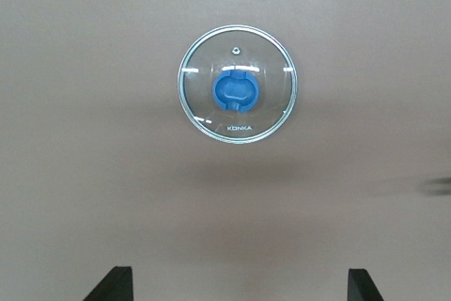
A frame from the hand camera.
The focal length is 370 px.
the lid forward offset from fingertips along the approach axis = 31 centimeters
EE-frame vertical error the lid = 11 centimeters up
